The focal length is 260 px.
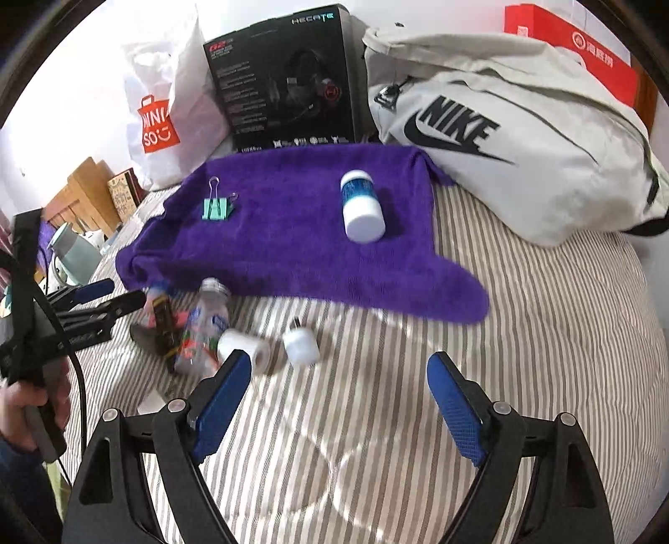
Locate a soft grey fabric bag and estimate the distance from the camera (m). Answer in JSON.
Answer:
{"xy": [522, 138], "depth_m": 0.157}

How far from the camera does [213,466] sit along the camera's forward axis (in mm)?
141

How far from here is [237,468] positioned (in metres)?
0.14

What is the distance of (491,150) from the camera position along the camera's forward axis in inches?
7.42

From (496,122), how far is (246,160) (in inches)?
12.84

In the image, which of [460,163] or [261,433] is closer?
[261,433]

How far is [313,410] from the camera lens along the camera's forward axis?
16.3cm

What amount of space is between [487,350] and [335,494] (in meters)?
0.15

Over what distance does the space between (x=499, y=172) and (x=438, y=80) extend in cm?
13.7

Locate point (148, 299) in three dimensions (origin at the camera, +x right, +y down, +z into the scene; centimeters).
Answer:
(-20.1, 1.6, 21.6)

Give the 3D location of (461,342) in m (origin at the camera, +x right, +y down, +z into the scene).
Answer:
(0.092, 0.043, 0.176)

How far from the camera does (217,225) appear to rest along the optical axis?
11.29 inches

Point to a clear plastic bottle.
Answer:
(205, 330)

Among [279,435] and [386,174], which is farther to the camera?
[386,174]

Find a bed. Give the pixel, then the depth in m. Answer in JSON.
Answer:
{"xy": [522, 356], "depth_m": 0.159}

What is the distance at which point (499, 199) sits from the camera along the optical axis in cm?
21.5

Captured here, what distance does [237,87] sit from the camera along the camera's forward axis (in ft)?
0.93

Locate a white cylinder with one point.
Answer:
(247, 347)

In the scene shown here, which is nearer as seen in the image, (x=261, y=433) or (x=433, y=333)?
(x=261, y=433)

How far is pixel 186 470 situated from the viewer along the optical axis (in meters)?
0.04

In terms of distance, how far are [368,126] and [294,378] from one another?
0.38 metres
